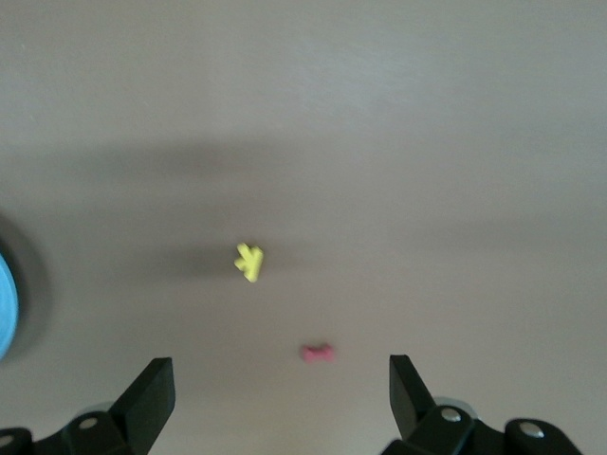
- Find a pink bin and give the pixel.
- This photo doesn't show any pink bin.
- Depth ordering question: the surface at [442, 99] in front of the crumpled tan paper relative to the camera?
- I can't tell, because I don't see any crumpled tan paper.
